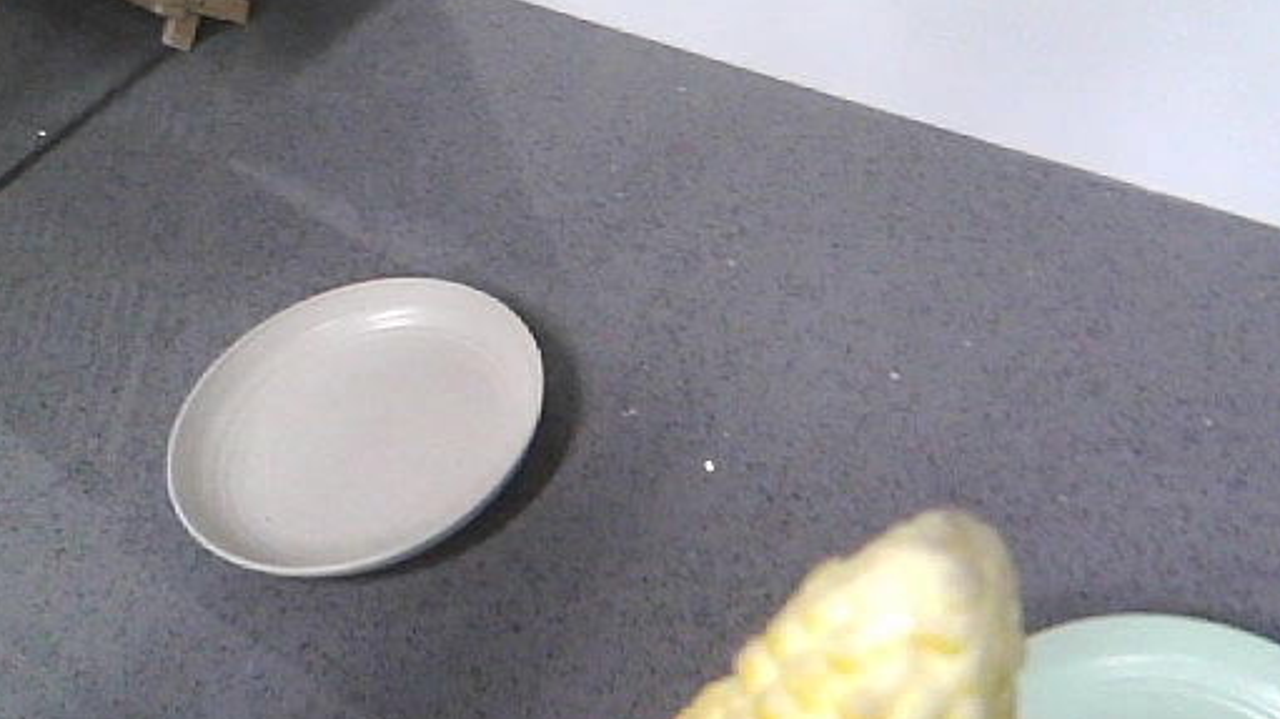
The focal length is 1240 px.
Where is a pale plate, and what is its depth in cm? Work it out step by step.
Location: (354, 429)
Edges: (182, 515), (531, 340)
Span in the image = √((531 - 182)² + (515 - 340)²) = 390 px
Actual span ≈ 19.4 cm
Distance = focal length · actual span / span in the image = 1240 · 19.4 / 390 = 61.7 cm
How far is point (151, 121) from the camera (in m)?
0.878
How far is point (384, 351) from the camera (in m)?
0.690
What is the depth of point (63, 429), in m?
0.708
